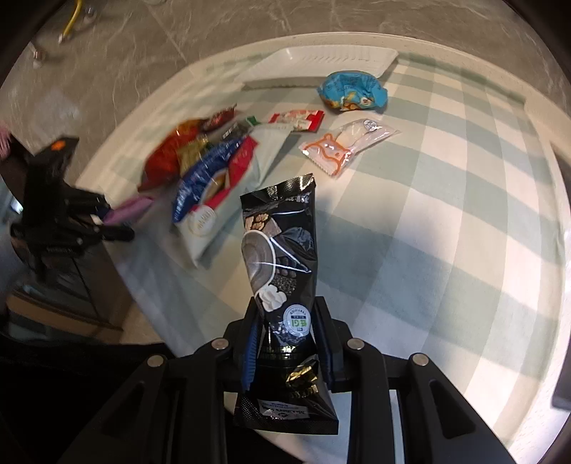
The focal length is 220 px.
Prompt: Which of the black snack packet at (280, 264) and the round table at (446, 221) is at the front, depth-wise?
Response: the black snack packet

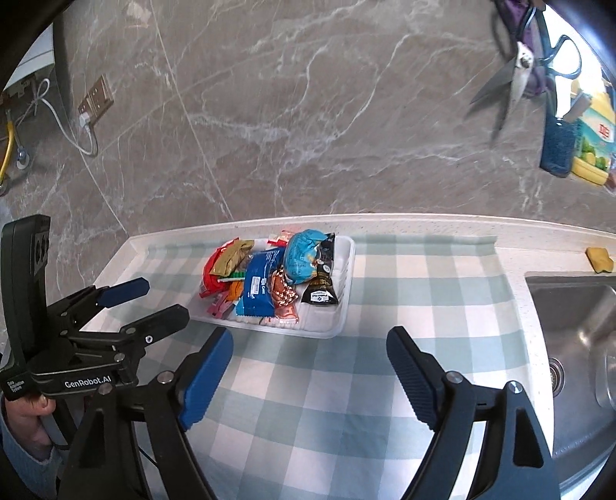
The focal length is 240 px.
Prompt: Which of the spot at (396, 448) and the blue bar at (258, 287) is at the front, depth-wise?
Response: the spot at (396, 448)

